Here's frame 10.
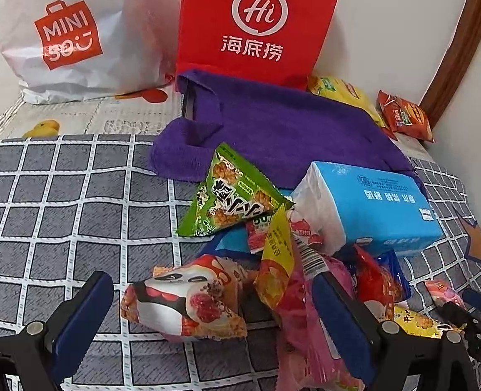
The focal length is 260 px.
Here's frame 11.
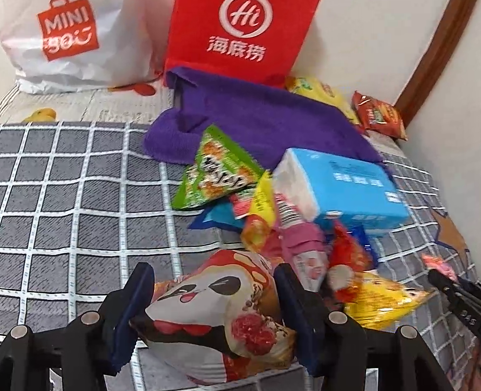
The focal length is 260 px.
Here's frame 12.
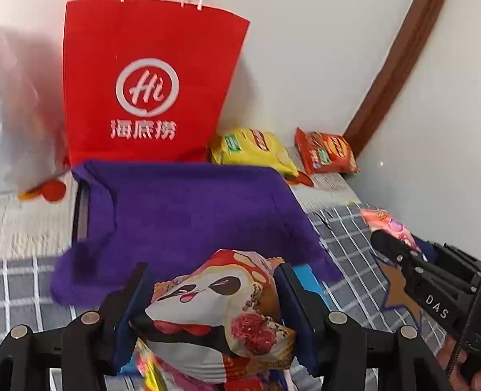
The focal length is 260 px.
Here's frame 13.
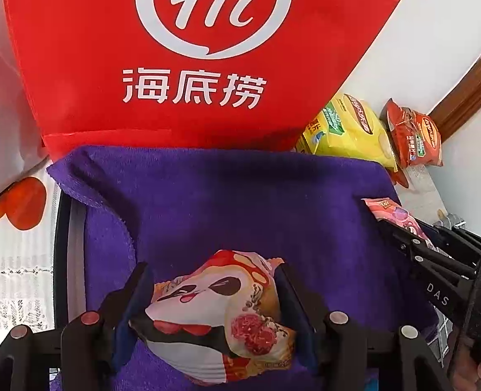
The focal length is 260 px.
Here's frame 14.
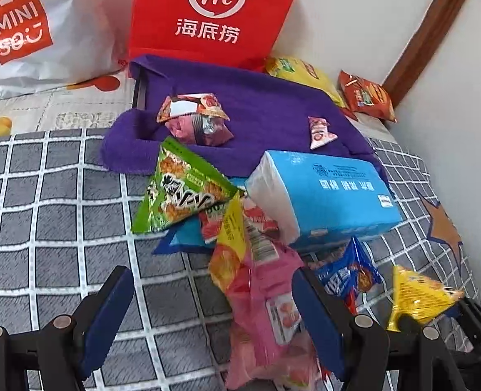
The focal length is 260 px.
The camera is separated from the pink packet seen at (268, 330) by thirteen centimetres.
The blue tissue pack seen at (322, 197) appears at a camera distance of twenty-one centimetres.
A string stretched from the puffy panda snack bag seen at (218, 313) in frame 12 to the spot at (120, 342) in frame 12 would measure three centimetres.
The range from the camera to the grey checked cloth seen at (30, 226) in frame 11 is seventeen centimetres.
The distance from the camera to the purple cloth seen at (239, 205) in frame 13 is twenty-two centimetres.
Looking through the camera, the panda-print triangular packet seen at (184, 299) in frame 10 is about eleven centimetres away.
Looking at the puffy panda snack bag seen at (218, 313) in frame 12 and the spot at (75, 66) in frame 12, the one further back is the spot at (75, 66) in frame 12.
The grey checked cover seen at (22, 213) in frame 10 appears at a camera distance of seventeen centimetres.
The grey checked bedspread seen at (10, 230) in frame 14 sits fifteen centimetres from the camera.
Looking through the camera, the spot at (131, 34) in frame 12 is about twenty-four centimetres away.
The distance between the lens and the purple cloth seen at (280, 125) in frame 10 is thirty-six centimetres.
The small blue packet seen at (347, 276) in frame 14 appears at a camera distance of twenty centimetres.
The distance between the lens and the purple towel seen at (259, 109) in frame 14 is thirty-seven centimetres.
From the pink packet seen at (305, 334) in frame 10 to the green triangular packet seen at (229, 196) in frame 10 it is eleven centimetres.
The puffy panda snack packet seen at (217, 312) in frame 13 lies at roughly seven centimetres from the camera.
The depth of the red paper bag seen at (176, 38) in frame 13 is twelve centimetres.
